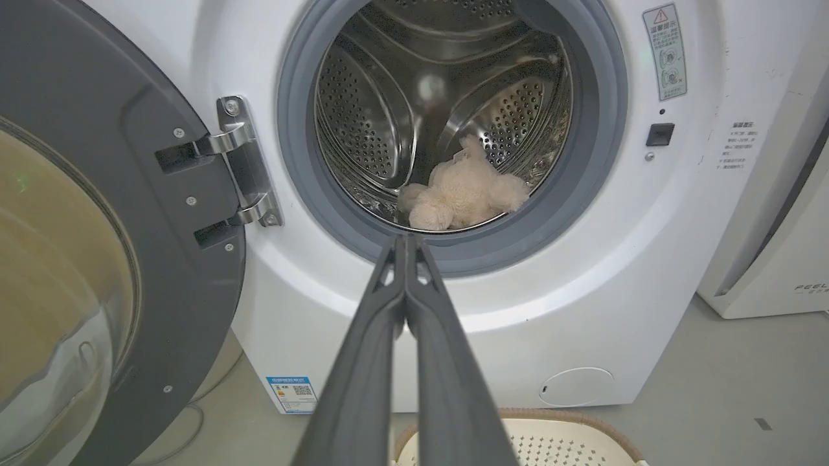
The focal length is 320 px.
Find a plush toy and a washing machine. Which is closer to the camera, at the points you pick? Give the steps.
Plush toy: pixel (470, 193), depth ≈ 47.4 cm
Washing machine: pixel (223, 125), depth ≈ 30.4 cm
Depths: 30.4 < 47.4
Answer: washing machine
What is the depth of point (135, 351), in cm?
26.9
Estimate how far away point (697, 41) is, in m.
0.26
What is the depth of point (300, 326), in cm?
42.8
